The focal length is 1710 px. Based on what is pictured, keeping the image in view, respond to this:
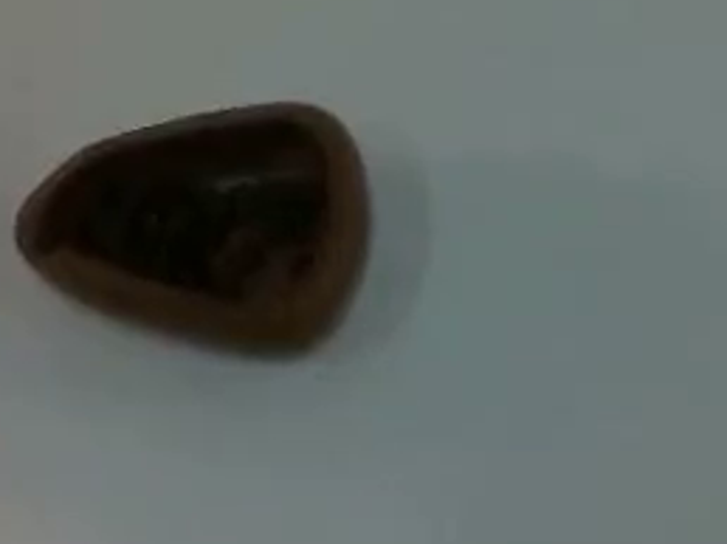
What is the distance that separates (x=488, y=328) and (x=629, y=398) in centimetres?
4.3

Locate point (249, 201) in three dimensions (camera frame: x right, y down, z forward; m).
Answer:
(-0.032, -0.020, 0.488)

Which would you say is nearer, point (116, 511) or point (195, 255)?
point (116, 511)

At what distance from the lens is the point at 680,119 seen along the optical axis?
49.3 cm

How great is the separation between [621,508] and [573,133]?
12.3cm

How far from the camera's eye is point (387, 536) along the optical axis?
1.394 ft

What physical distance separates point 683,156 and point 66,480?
0.19m

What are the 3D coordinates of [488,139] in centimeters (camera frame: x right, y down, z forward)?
(3.6, -3.8, 49.6)

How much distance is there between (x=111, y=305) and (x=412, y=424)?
85mm

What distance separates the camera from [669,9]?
0.52 metres

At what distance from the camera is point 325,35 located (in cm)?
52.8

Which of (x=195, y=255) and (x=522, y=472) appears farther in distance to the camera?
(x=195, y=255)

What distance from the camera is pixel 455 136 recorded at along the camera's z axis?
1.636 ft

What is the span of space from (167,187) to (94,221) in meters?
0.02

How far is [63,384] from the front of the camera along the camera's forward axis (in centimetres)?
46.3

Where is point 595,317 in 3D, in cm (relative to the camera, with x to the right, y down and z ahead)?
(6.2, 1.2, 45.6)

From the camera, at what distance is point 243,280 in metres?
0.47

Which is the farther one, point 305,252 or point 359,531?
point 305,252

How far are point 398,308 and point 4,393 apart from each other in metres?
0.11

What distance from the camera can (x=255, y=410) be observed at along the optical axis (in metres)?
0.45

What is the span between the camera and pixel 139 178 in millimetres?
487
